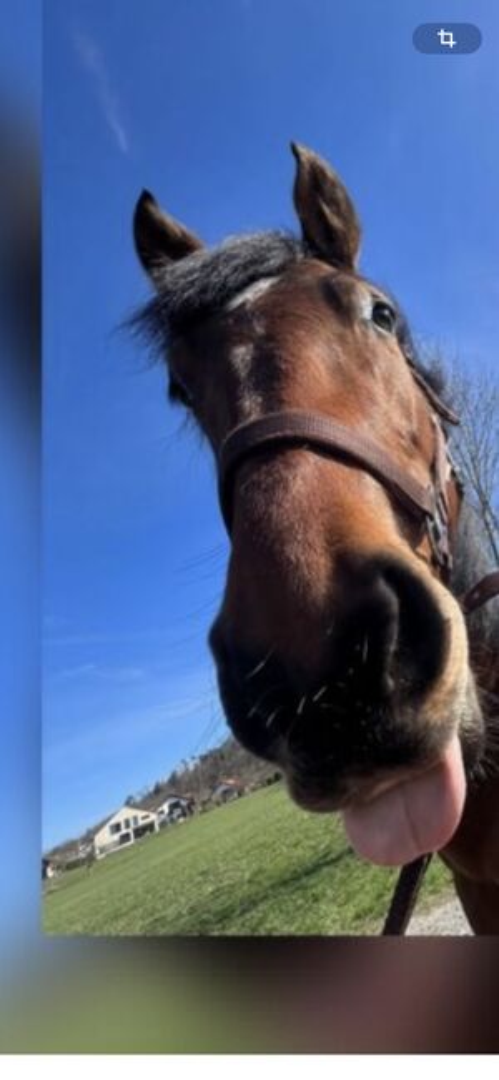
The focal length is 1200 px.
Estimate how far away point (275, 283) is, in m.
1.156
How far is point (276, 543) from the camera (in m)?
0.948
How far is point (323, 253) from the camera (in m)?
1.240
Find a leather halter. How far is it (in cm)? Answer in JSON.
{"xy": [355, 453], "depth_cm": 101.8}
